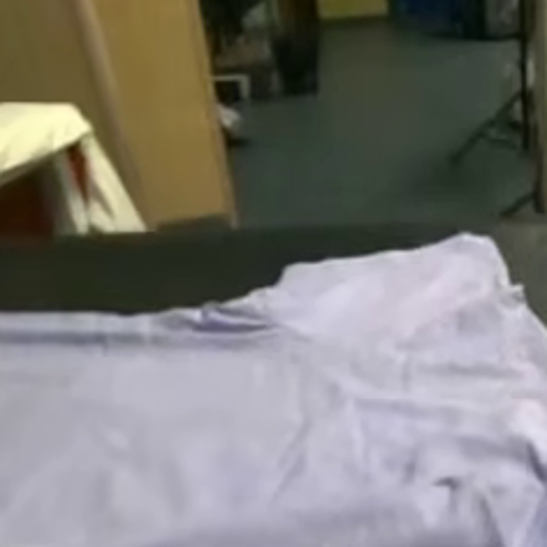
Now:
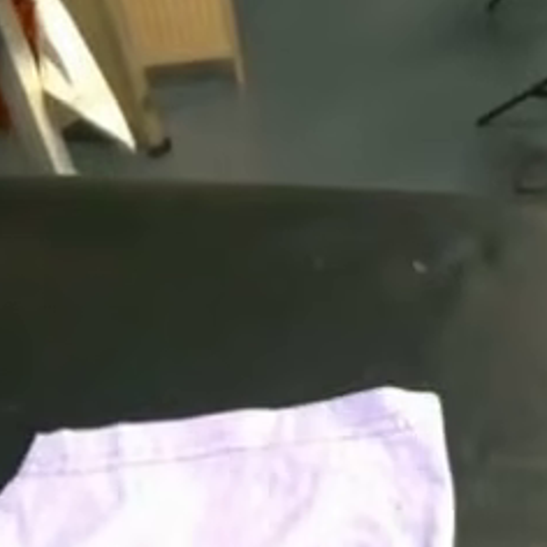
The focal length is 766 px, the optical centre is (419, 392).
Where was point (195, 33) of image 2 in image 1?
[197, 197]
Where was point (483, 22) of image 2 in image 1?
[446, 173]
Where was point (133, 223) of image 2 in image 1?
[204, 250]
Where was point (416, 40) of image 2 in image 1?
[388, 192]
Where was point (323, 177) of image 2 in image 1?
hidden
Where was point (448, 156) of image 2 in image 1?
hidden
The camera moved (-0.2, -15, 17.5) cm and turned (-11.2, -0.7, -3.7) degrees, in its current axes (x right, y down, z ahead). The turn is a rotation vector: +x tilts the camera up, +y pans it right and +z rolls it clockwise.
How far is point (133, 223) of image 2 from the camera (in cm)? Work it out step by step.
Same point in image 1: (204, 250)
Lens distortion: small
Corrected for the turn = (204, 250) rotated by (11.2, 0.7, 3.7) degrees = (217, 74)
Disparity in y = 74 - 223 = -149 px
Pixels from centre = 74 - 392 = -318 px
Depth = (focal length * move down - pixels from centre * move ahead) / disparity = (766 * (-15) - (-318) * 17.5) / (-149) = (-11490 - (-5565)) / (-149) = -5925 / (-149) = 39.8 cm
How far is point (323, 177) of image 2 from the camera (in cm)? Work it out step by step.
Same point in image 1: hidden, so can't triangulate
Estimated depth ≈ 203.6 cm
